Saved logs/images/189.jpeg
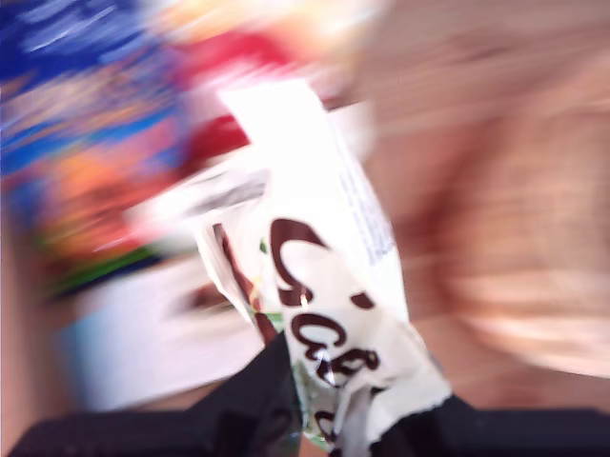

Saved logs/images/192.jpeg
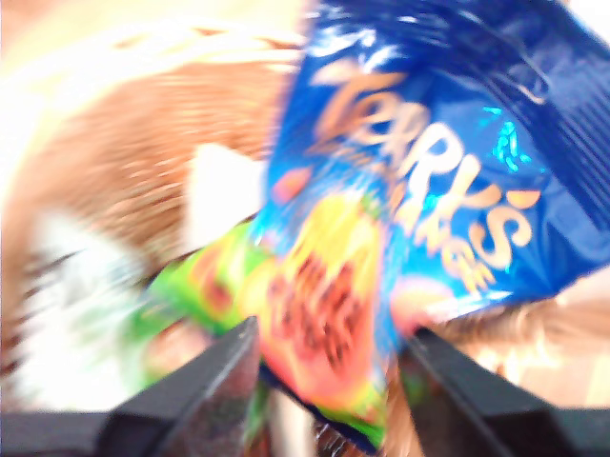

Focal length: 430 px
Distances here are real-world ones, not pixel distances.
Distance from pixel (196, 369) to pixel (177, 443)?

Around 0.8 inches

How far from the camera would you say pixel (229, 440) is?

Around 3.4 inches

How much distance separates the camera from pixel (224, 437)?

Around 3.3 inches

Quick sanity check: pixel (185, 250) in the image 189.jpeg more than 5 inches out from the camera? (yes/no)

Yes

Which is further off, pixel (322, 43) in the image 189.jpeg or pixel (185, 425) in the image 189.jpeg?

Pixel (322, 43) in the image 189.jpeg

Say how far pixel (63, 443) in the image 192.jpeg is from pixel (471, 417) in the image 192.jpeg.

Around 2.2 inches

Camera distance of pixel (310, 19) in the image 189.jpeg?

Around 13.3 inches

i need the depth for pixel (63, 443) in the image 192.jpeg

Around 2.1 inches

